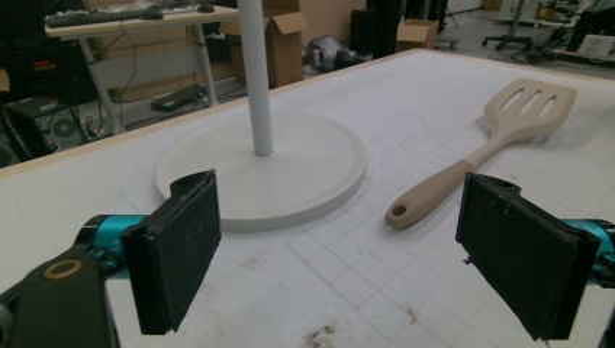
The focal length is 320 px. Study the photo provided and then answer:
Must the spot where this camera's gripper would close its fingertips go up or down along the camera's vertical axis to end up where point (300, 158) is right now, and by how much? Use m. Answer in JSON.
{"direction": "up", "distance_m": 0.023}

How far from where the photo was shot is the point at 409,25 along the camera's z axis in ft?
8.613

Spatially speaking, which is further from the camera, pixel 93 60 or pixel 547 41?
pixel 547 41

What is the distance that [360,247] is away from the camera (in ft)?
0.748

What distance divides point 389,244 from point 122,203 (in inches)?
9.13

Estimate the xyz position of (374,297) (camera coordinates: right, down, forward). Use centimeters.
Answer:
(4.1, 7.6, 19.3)

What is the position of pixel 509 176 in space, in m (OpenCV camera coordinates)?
(0.191, 0.002, 0.296)

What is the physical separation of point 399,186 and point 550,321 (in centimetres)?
22.5

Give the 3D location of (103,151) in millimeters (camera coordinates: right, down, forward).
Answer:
(-237, -26, 363)

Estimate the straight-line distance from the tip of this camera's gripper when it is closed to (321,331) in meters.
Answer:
0.103

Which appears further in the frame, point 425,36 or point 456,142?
point 425,36

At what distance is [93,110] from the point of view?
2.067 m

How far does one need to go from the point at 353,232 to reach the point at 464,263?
7.9 centimetres

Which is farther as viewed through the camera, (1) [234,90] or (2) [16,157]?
(1) [234,90]

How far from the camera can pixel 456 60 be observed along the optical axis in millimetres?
634

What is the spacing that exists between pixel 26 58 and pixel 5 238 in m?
2.402

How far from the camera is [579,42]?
2.773m

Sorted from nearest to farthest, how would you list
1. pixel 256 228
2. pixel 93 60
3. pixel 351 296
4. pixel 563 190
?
pixel 351 296
pixel 256 228
pixel 563 190
pixel 93 60

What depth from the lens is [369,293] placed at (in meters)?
0.196

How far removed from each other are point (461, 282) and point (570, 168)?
200 millimetres

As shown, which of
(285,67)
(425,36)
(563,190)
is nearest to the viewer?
(563,190)

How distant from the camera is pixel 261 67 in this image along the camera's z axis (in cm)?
27.5

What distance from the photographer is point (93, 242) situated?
0.074 meters

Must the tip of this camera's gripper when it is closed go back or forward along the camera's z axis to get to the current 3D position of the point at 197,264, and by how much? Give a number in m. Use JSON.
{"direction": "back", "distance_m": 0.032}

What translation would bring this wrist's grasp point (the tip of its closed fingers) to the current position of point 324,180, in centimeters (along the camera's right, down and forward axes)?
(0.5, -0.2, 16.8)

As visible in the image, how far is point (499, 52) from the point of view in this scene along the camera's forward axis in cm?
311.7

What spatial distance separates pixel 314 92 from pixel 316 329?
0.393 meters
